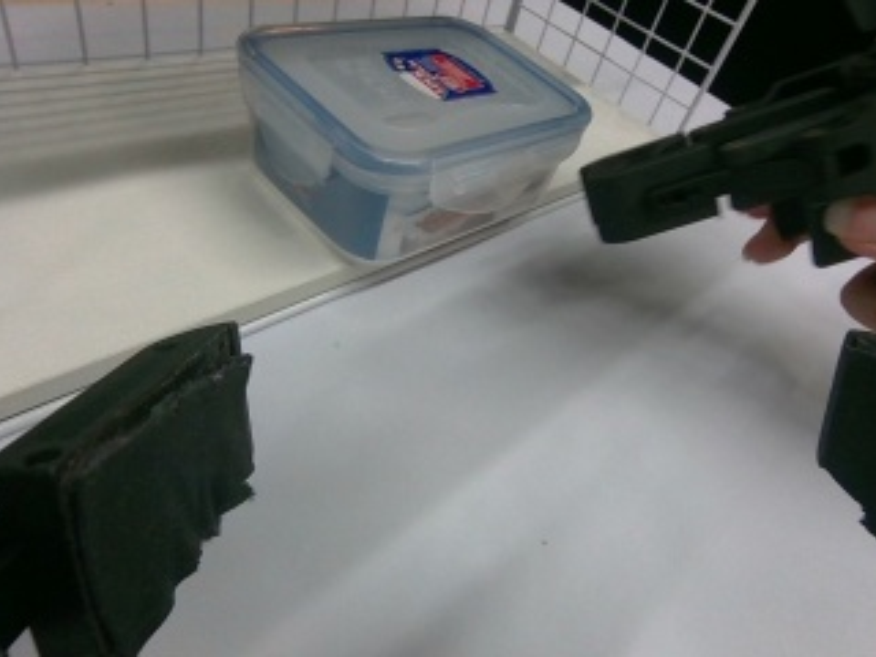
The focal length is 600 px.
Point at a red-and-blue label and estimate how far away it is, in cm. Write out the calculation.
Location: (439, 72)
Endpoints: (394, 52), (480, 94)
Size in pixels = √((480 - 394)² + (94 - 52)²) = 96 px
Physical size ≈ 3.9 cm
Distance from the camera = focal length × physical size / size in pixels = 600 × 3.9 / 96 = 24.4 cm
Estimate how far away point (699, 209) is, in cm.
19.3
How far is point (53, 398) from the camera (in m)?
0.161
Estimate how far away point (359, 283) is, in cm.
23.3
